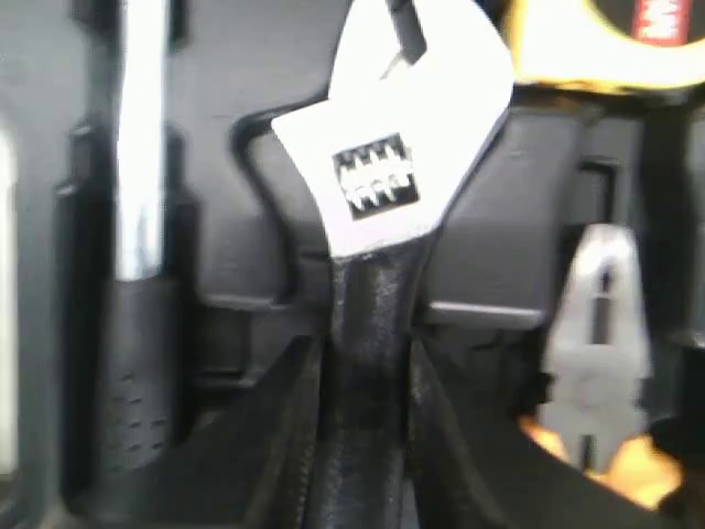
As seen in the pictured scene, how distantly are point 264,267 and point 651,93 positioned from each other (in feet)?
0.302

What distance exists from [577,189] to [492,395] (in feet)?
0.182

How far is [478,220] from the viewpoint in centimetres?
11.7

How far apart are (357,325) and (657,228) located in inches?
2.92

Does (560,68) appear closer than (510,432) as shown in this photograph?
No

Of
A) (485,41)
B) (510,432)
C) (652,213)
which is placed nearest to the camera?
(510,432)

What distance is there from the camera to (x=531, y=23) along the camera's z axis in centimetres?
11.2

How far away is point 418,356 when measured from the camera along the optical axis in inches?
4.26

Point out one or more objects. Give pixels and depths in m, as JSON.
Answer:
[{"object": "orange-handled pliers", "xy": [599, 320], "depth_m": 0.128}]

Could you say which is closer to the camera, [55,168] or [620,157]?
[55,168]

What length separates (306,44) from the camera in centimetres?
11.5

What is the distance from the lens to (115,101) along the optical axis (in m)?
0.115

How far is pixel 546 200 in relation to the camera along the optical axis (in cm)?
11.7

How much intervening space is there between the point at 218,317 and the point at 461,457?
0.259ft

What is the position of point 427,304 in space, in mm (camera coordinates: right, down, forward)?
(17, 13, 119)

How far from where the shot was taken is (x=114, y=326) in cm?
12.1

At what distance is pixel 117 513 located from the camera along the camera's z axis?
52 mm

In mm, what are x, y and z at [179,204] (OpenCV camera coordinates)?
(-38, -9, 122)
